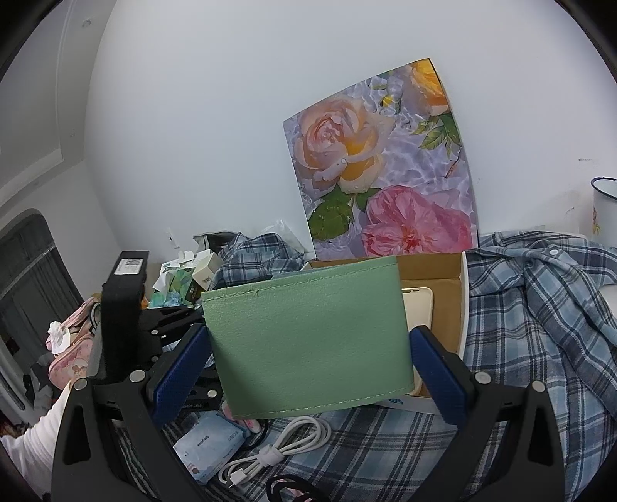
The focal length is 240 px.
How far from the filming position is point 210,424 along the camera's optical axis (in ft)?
0.560

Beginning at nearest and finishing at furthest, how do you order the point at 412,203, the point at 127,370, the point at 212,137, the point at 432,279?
the point at 127,370
the point at 432,279
the point at 412,203
the point at 212,137

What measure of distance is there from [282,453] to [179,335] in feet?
0.493

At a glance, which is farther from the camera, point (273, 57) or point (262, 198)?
point (262, 198)

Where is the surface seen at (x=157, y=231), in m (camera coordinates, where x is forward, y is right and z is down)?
(1.093, -0.811, -0.145)

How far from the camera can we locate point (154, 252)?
131.7cm

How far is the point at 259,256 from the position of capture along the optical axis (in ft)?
1.623

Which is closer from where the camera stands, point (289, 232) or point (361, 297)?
point (361, 297)

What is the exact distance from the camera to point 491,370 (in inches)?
5.64

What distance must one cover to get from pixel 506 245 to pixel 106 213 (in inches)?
125.17

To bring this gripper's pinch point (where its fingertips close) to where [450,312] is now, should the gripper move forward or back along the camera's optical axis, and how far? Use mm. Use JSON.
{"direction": "forward", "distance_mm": 94}

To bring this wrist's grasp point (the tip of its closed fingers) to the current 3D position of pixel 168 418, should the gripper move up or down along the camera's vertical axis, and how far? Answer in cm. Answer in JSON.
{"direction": "down", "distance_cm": 2.1}

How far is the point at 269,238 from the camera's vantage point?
0.520 meters

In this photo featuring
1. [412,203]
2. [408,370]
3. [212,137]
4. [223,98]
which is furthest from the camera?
[212,137]

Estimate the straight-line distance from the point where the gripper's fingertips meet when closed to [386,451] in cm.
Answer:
12.7

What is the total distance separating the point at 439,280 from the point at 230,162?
0.538 metres

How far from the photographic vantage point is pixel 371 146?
1.051 ft

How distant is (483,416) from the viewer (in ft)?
0.137

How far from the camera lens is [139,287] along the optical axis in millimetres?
127

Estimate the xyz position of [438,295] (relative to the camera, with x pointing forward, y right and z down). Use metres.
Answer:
(0.252, 0.157, 0.045)

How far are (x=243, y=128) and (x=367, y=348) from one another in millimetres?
535

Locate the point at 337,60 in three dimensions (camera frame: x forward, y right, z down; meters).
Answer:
(0.296, 0.050, -0.334)

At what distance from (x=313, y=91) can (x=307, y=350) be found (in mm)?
422

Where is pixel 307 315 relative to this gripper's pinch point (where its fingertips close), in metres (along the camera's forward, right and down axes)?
(-0.027, -0.001, -0.012)

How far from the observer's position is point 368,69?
0.282 metres

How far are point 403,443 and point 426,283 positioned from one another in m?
0.200
